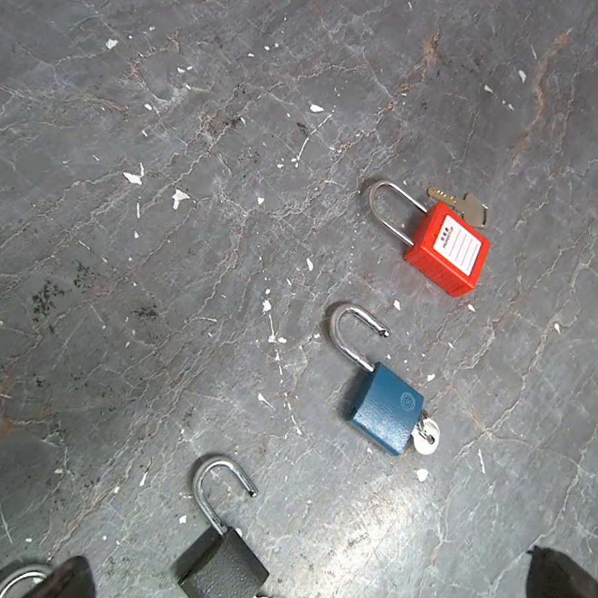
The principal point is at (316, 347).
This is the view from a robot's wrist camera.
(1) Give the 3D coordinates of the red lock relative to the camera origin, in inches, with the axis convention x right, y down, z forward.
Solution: (3.3, -2.0, 11.2)
